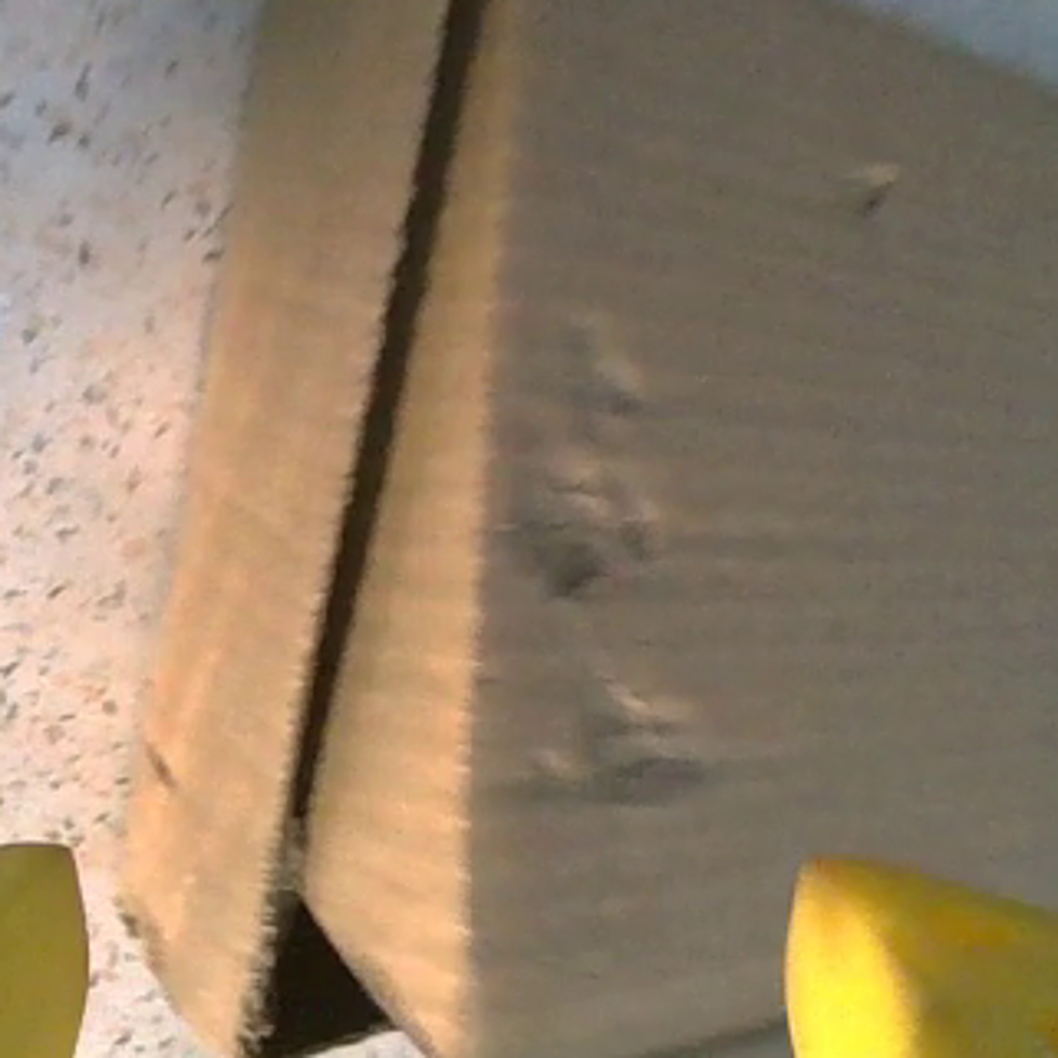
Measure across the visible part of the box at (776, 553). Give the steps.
Actual size ≈ 15.8 cm
Endpoints: (707, 1039), (854, 8)
Size in pixels = √((854 − 707)² + (1039 − 8)²) = 1041 px
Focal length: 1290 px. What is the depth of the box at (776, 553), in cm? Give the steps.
Depth = focal length × actual size ÷ size in pixels = 1290 × 15.8 ÷ 1041 = 19.6 cm
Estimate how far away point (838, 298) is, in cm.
19.9
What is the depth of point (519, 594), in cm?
16.3
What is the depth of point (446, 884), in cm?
15.9
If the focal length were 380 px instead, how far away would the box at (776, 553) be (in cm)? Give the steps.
Depth = focal length × actual size ÷ size in pixels = 380 × 15.8 ÷ 1041 = 5.8 cm
